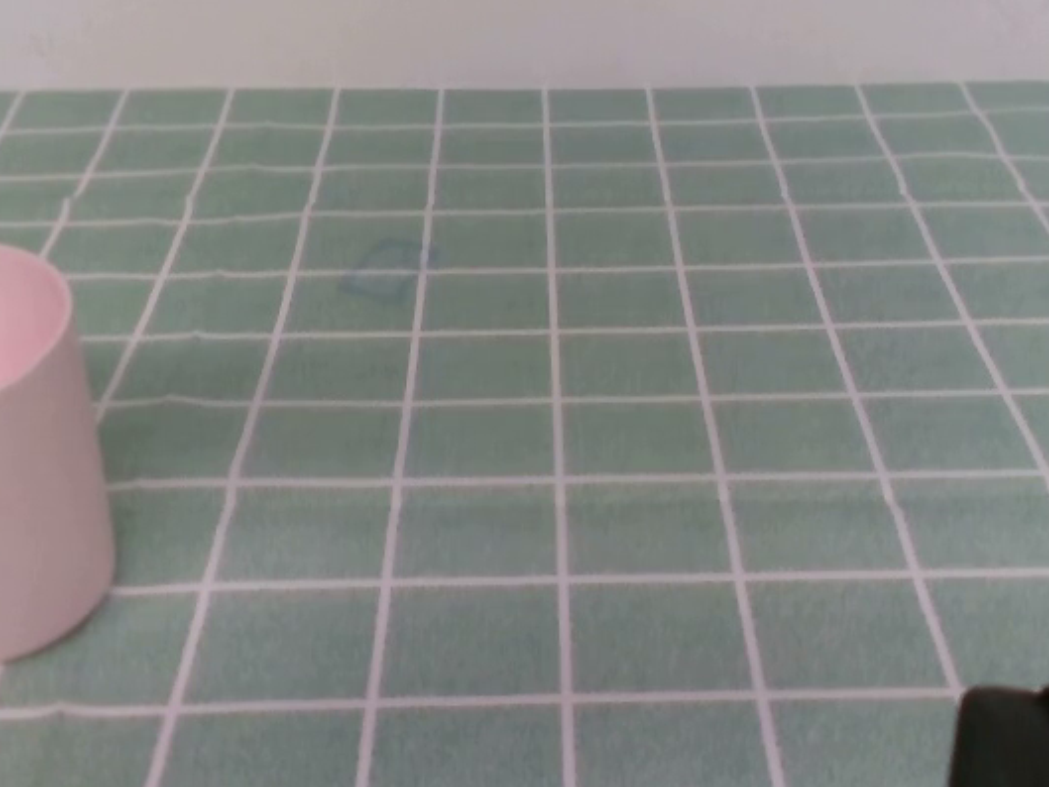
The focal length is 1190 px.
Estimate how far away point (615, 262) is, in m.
0.484
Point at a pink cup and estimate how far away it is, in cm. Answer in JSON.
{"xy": [24, 542], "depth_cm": 29.4}
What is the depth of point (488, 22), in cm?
58.6
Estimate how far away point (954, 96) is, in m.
0.595
